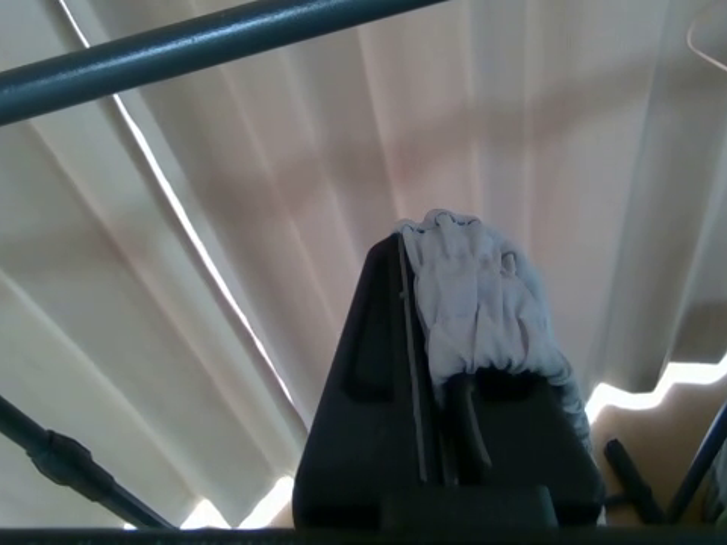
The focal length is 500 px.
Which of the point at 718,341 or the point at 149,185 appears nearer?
the point at 149,185

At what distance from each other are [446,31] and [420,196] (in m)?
0.210

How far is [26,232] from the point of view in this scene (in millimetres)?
570

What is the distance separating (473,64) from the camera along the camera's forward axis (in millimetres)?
529

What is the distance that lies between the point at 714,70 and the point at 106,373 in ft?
2.993

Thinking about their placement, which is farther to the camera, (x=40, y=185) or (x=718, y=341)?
(x=718, y=341)

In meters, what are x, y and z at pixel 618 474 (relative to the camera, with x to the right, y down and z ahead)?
(0.535, 0.426, 1.016)

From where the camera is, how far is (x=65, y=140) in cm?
53.1

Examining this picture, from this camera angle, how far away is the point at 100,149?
52.5 cm

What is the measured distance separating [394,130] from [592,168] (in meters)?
0.294

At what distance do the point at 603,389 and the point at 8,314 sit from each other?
1127 millimetres

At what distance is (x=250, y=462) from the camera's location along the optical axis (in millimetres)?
1040

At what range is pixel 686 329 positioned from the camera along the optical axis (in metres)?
0.990

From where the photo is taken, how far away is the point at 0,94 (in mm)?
250

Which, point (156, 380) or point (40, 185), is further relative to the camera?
point (156, 380)

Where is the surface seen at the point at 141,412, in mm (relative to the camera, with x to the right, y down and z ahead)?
(-355, 223, 790)

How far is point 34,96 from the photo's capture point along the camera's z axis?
0.253 m

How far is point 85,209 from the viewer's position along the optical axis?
0.601 meters

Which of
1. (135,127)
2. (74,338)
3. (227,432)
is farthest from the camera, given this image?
(227,432)

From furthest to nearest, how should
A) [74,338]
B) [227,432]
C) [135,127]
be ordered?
[227,432]
[74,338]
[135,127]

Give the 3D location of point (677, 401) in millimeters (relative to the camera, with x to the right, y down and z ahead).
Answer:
(722, 298, 1108)

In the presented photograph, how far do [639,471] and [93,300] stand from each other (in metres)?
1.082

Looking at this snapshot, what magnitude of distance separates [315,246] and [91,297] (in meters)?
0.301
